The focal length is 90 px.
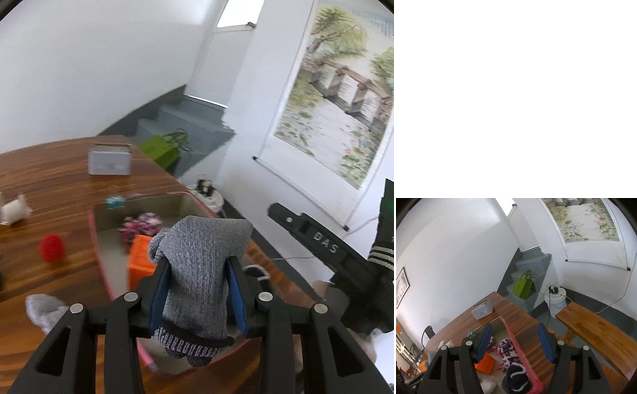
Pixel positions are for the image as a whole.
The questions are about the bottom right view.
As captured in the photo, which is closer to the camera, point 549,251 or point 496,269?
point 549,251

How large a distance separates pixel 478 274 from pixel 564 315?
1.707 m

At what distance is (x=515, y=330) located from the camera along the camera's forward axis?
299 mm

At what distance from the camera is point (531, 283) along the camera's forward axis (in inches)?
45.76

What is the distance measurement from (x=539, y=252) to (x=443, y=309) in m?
2.295

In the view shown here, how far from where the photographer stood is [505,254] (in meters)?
1.783

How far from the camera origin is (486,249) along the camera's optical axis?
1.621 metres

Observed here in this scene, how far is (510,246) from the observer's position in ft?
5.755

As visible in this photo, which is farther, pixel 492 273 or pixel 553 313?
pixel 492 273

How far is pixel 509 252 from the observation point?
1807mm

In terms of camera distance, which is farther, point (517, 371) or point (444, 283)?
point (444, 283)

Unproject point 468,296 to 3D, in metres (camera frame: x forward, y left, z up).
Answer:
(1.794, 0.979, 0.098)

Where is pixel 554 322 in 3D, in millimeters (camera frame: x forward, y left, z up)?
(1102, -523, -277)

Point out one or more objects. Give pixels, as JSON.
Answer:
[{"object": "pink-rimmed tray", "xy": [520, 350]}]

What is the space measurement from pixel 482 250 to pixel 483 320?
167.5 cm

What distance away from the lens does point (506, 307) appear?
0.458m

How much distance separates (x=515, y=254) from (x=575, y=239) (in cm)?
143.8

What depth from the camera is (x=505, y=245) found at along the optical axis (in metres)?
1.717
